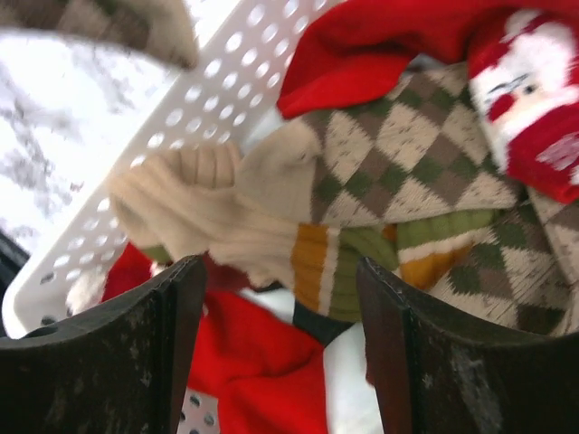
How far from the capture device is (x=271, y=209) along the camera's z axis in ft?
0.601

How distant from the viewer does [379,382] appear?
10.9 cm

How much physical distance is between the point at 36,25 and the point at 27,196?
0.877 ft

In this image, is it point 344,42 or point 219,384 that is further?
point 219,384

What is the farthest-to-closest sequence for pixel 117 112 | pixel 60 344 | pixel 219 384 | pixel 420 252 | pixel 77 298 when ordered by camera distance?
1. pixel 117 112
2. pixel 219 384
3. pixel 77 298
4. pixel 420 252
5. pixel 60 344

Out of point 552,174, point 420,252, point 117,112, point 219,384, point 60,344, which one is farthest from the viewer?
point 117,112

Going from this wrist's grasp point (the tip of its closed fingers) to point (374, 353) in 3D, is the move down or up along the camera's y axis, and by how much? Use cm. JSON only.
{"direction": "down", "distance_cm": 2.4}

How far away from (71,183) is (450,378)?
0.307m

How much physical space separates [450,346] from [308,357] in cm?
16.3

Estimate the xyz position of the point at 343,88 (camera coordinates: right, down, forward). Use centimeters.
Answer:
(2.5, -6.4, 17.1)

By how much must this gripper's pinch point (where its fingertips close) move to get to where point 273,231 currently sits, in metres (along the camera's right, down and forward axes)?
(-0.004, -0.013, 0.038)

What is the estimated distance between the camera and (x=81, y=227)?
0.185 m

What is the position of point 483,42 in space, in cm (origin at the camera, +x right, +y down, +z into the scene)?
(7.8, -7.3, 14.3)

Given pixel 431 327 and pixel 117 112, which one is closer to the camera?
pixel 431 327

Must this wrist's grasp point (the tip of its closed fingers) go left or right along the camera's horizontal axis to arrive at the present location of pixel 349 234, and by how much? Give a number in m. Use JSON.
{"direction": "right", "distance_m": 0.034}

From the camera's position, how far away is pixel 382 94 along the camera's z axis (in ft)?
0.548

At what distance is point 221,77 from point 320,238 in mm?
92

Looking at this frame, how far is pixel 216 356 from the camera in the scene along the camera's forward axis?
0.220m

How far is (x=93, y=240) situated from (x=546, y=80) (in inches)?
8.89

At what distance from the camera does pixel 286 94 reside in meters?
0.208

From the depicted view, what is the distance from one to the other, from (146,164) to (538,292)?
0.592ft

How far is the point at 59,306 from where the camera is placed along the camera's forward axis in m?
0.206

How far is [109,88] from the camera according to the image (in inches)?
10.46

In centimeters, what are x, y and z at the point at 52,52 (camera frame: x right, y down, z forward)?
(-19.3, -13.4, 28.1)

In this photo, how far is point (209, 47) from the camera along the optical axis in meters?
0.152

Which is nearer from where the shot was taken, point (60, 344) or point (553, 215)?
point (60, 344)

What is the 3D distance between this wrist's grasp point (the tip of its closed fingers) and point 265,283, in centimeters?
6.7
